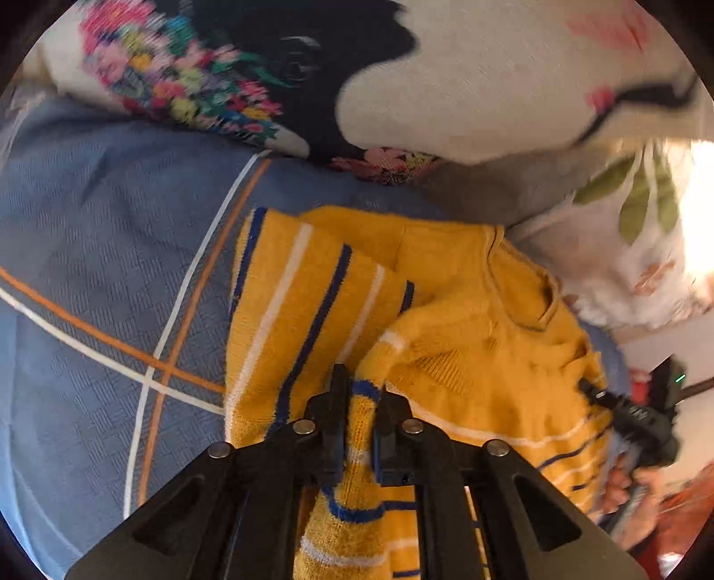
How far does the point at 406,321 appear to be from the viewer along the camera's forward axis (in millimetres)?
120

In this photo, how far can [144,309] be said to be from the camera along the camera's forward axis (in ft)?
0.370

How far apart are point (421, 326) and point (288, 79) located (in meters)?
0.144

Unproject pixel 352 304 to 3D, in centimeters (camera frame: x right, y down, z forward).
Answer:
(-0.1, 0.2, 13.2)

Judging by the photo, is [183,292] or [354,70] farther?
[183,292]

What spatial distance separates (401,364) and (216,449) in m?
0.091

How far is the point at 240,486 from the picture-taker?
0.060m

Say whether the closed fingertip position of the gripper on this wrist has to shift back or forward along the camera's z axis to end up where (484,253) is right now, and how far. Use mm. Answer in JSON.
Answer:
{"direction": "forward", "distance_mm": 59}

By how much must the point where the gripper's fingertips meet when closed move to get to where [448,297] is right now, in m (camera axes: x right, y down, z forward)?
(0.051, -0.036, 0.013)

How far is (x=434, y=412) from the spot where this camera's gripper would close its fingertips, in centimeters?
4.8

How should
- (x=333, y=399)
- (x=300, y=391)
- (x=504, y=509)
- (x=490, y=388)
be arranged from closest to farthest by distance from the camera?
(x=504, y=509)
(x=333, y=399)
(x=300, y=391)
(x=490, y=388)

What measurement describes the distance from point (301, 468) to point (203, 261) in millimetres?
117

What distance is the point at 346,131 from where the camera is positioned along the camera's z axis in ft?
0.485

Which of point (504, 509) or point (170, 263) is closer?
point (504, 509)

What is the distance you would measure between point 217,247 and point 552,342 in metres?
0.286

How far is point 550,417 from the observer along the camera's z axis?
0.182 meters

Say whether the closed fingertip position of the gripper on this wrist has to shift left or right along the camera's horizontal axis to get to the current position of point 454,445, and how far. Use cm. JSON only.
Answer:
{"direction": "right", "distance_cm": 3.0}

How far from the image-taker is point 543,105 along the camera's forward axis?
0.092 meters

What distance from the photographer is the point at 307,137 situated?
0.508 ft

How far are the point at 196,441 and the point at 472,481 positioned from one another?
4.81 inches

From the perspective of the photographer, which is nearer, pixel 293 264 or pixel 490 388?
pixel 293 264

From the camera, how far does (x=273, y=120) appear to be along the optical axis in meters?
0.140

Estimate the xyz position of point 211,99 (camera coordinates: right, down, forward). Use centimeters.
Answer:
(-8.9, -12.3, 11.7)

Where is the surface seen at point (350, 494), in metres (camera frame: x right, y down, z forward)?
(-0.002, 0.064, 0.074)

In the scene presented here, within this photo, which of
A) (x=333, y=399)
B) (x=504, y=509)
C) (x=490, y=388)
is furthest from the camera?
(x=490, y=388)

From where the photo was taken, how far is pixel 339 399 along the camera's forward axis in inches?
3.56

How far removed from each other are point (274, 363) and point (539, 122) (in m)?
0.192
